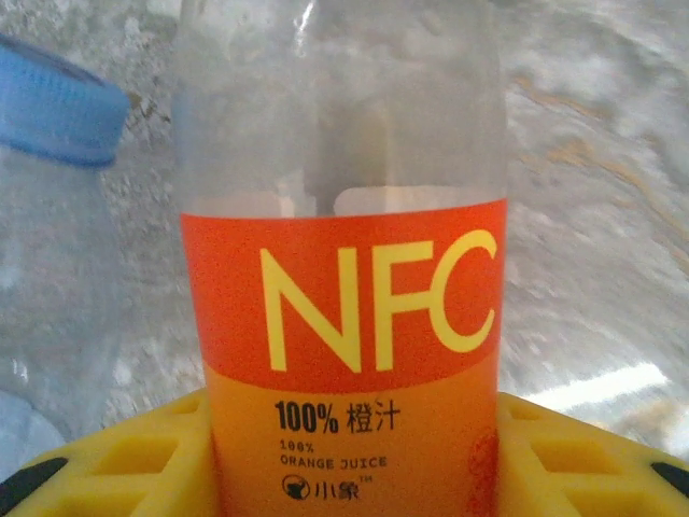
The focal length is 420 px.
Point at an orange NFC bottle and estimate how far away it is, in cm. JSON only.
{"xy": [340, 123], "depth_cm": 6.1}
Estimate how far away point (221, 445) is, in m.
0.072
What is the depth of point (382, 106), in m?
0.062
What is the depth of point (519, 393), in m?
0.125
